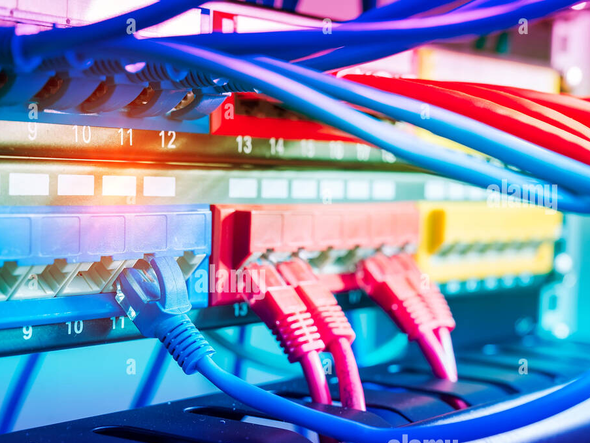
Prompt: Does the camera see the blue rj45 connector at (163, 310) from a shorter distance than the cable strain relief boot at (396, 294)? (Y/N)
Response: Y

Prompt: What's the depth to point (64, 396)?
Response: 336 mm

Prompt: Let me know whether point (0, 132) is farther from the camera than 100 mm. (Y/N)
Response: Y

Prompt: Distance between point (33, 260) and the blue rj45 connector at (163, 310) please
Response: 36 mm

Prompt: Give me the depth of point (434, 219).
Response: 401 mm

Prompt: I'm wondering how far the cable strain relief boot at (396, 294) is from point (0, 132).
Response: 132 mm

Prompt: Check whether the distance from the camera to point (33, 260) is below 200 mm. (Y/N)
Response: N

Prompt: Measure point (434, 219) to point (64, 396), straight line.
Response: 133 mm

